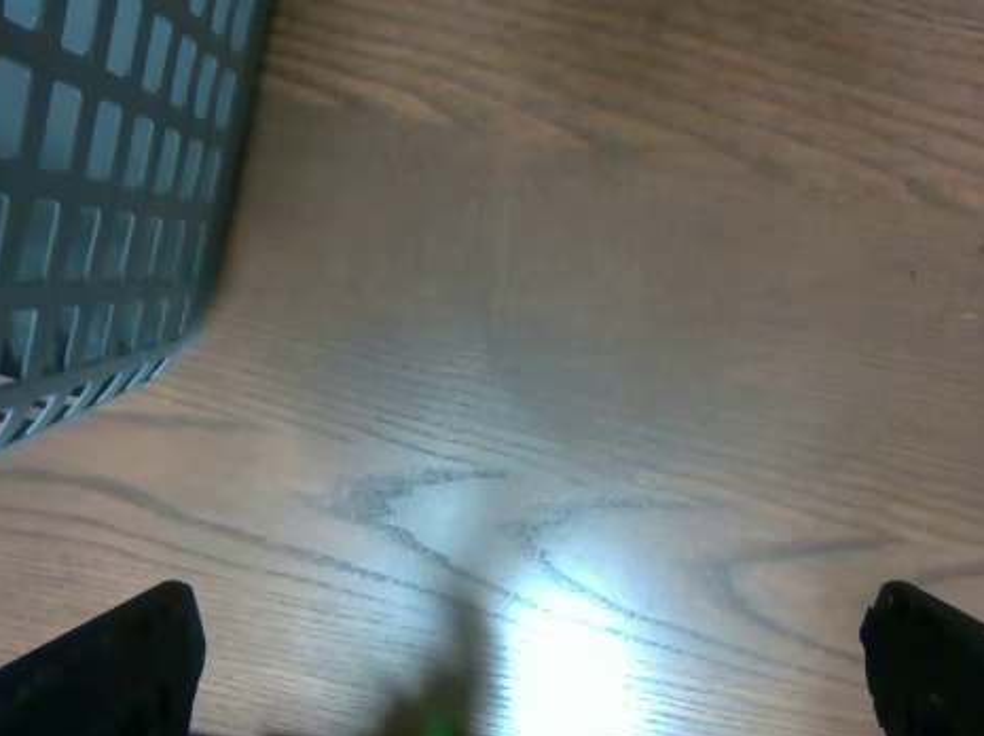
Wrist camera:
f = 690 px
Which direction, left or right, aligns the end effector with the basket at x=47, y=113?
Left, no doubt.
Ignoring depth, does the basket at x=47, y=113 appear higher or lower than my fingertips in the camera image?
In the camera image, the basket at x=47, y=113 appears higher than the fingertips.
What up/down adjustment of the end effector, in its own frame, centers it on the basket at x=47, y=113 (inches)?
Go 2.2 inches up.
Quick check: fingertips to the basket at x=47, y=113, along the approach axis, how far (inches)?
Approximately 5.6 inches.
